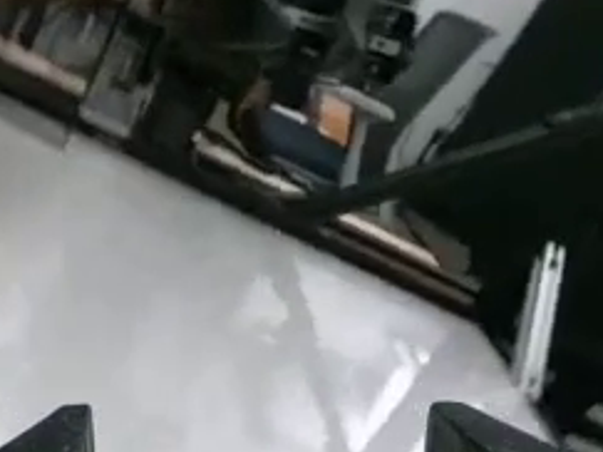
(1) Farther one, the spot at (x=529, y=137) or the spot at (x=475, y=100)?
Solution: The spot at (x=475, y=100)
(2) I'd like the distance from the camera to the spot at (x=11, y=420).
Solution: 12.9 inches
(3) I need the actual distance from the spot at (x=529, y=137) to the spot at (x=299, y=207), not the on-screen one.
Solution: 8.5 inches
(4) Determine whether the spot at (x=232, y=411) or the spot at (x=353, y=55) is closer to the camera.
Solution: The spot at (x=232, y=411)
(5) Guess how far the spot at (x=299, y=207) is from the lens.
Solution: 30.7 inches
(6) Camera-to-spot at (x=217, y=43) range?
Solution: 21.9 inches
